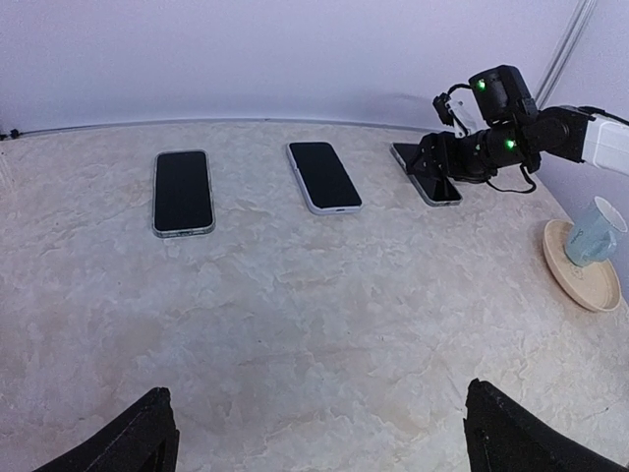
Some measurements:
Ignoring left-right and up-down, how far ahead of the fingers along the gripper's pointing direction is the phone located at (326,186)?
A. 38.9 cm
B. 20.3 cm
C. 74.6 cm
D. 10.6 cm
A
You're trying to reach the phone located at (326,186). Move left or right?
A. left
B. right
B
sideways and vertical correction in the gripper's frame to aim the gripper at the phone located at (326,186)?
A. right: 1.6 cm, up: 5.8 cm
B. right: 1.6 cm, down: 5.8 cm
B
